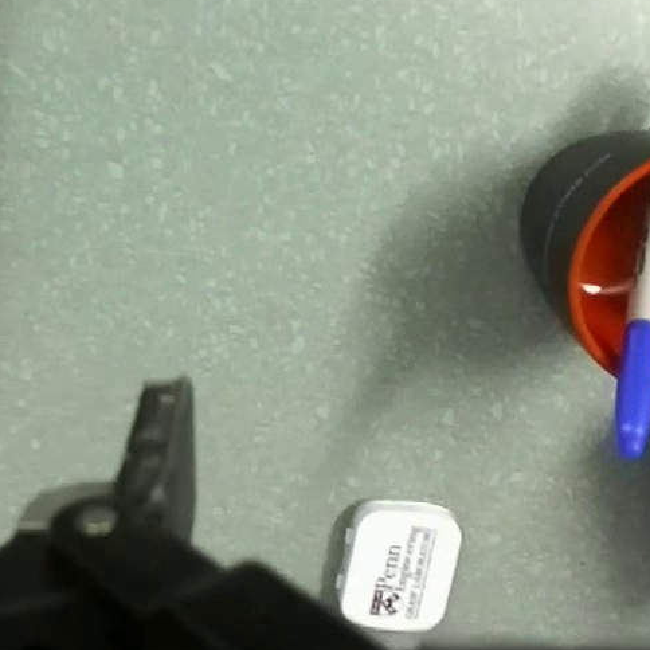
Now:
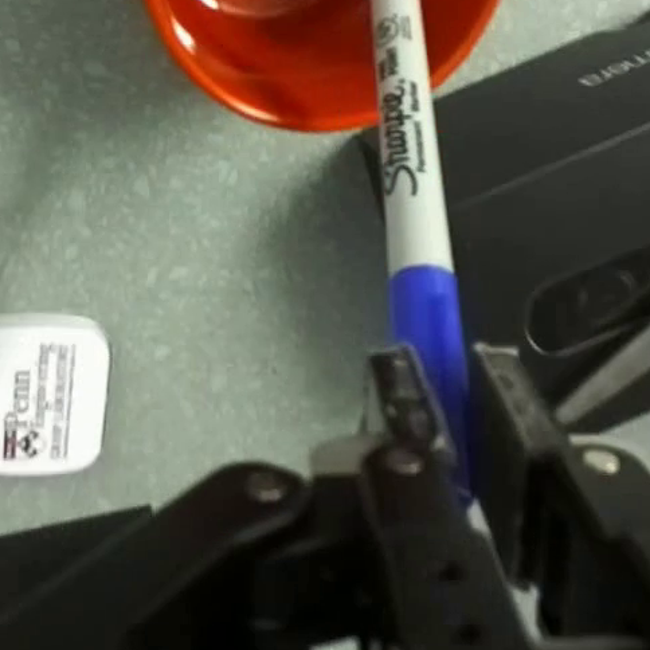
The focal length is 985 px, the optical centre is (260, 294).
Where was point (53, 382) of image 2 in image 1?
[416, 556]
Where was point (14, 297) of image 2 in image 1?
[391, 487]
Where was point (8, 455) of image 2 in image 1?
[374, 612]
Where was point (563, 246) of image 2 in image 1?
out of view
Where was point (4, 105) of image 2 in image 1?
[407, 346]
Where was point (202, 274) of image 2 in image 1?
[533, 480]
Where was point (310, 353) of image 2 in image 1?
[613, 551]
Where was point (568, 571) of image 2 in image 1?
on the gripper
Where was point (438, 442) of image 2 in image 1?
on the gripper
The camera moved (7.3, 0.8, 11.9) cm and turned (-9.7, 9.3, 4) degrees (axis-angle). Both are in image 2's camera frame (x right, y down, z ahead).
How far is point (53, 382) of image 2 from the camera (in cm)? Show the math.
Same point in image 1: (416, 556)
Lens distortion: small
With the camera's turn undone = (416, 556) rotated by (9.7, -9.3, -4) degrees = (264, 376)
Disparity in x = 264 - 53 = 211 px
Pixels from centre = 264 - 260 = 4 px
Depth = (focal length * move right - pixels from centre * move ahead) / disparity = (985 * 7.3 - 4 * 11.9) / 211 = (7190.5 - 47.6) / 211 = 7142.9 / 211 = 33.9 cm
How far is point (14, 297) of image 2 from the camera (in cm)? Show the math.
Same point in image 1: (391, 487)
Lens distortion: small
With the camera's turn undone = (391, 487) rotated by (9.7, -9.3, -4) degrees = (236, 313)
Disparity in x = 236 - 14 = 222 px
Pixels from centre = 236 - 260 = -24 px
Depth = (focal length * move right - pixels from centre * move ahead) / disparity = (985 * 7.3 - (-24) * 11.9) / 222 = (7190.5 - (-285.6)) / 222 = 7476.1 / 222 = 33.7 cm
